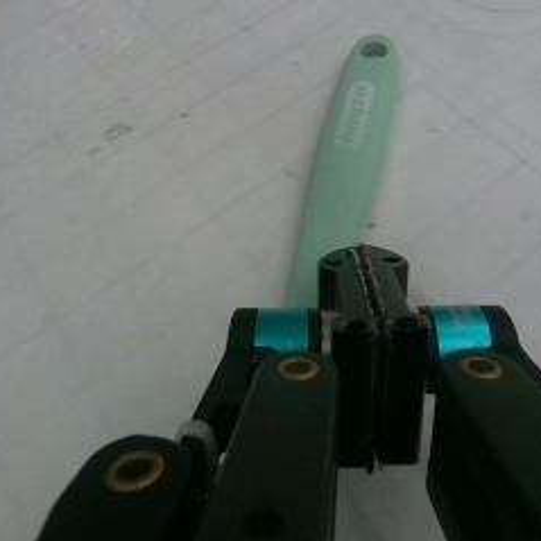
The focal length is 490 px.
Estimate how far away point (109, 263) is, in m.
0.124
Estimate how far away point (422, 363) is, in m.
0.074
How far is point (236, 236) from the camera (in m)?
0.123
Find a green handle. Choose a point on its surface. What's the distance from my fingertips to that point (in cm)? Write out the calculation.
Where the fingertips would meet: at (346, 299), depth ≈ 11.2 cm
Green handle: at (351, 143), depth ≈ 12.9 cm
Forward = object depth - fingertip depth = 12.9 - 11.2 = 1.7 cm
Right of the fingertips ≈ 0.3 cm
Down from the fingertips ≈ -4.0 cm
Straight-line distance = sqrt(forward^2 + right^2 + down^2) = sqrt(1.7^2 + 0.3^2 + (-4.0)^2) = 4.4 cm
